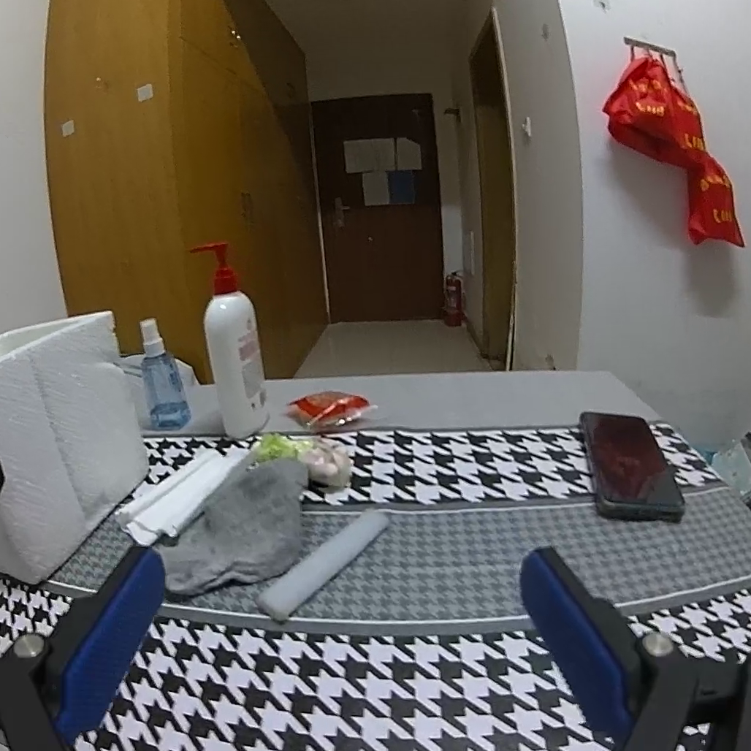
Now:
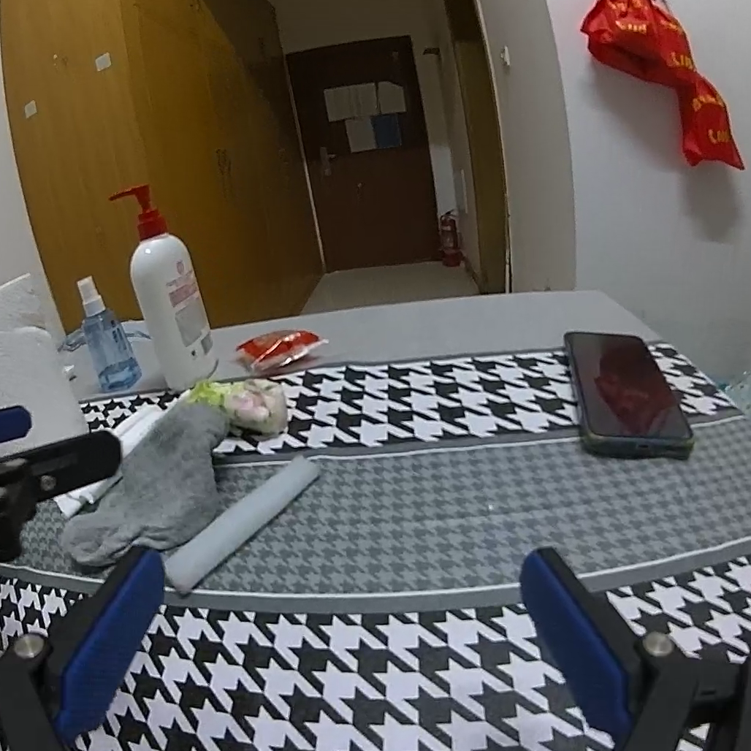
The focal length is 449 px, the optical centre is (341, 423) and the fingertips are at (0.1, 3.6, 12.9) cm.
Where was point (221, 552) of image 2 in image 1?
[311, 587]
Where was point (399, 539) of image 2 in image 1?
[460, 579]
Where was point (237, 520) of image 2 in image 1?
[324, 560]
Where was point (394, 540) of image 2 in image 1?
[457, 580]
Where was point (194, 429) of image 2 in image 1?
[286, 481]
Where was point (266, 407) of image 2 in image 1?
[335, 464]
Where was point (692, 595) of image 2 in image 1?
[682, 623]
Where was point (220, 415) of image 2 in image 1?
[305, 469]
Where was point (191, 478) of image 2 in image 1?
[282, 522]
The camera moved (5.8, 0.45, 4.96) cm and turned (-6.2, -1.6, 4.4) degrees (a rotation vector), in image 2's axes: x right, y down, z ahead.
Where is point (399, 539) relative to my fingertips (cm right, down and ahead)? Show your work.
In image 1: (460, 579)
Lens distortion: too large to triangulate
Estimated depth ≈ 21.5 cm
Right of the camera ≈ 2.9 cm
Down from the camera ≈ 5.7 cm
From the fingertips = (right, down, depth) − fingertips = (2.9, 5.7, 21.5) − (0.1, 3.6, 12.9) = (2.8, 2.1, 8.6) cm
Between the fingers? no
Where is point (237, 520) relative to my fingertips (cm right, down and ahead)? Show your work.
In image 1: (324, 560)
Lens distortion: small
Without the rotation = (324, 560) rotated by (6.2, 1.6, -4.4) degrees = (345, 509)
Shift in x = 345 − 237 = 108 px
Pixels from centre = 345 − 341 = 4 px
Depth = (focal length × move right − pixels from centre × move ahead) / shift = (449 × 5.8 − 4 × 4.96) / 108 = (2604.2 − 19.84) / 108 = 2584.36 / 108 = 23.9 cm
Right of the camera ≈ -5.8 cm
Down from the camera ≈ 5.4 cm
From the fingertips = (right, down, depth) − fingertips = (-5.8, 5.4, 23.9) − (0.1, 3.6, 12.9) = (-5.9, 1.8, 11.0) cm
Between the fingers? no
